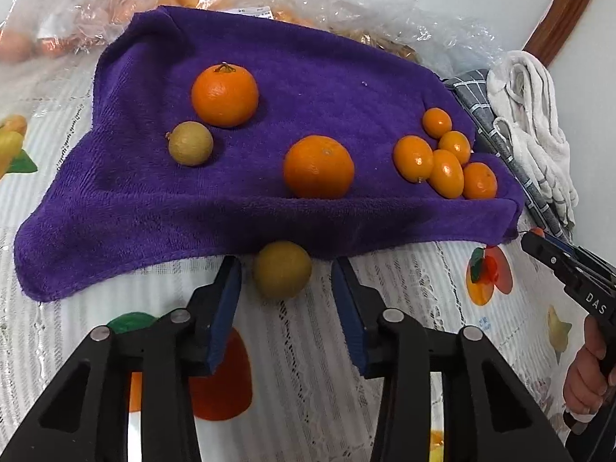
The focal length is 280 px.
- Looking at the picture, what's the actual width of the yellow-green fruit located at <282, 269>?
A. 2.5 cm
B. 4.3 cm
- A
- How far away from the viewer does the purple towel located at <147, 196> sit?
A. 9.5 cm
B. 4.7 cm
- A
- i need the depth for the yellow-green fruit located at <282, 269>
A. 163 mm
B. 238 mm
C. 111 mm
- C
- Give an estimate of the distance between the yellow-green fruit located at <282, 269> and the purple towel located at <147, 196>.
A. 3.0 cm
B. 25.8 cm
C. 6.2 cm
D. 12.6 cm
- C
